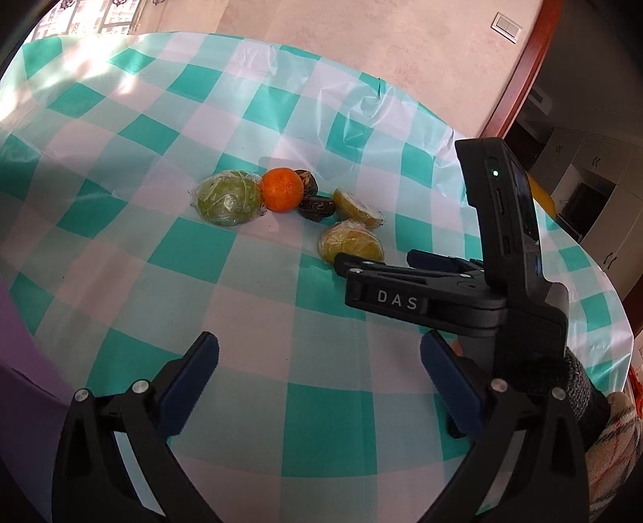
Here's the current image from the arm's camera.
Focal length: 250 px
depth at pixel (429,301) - 10.7 centimetres
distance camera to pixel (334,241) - 20.9 centimetres
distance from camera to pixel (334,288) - 20.0 centimetres
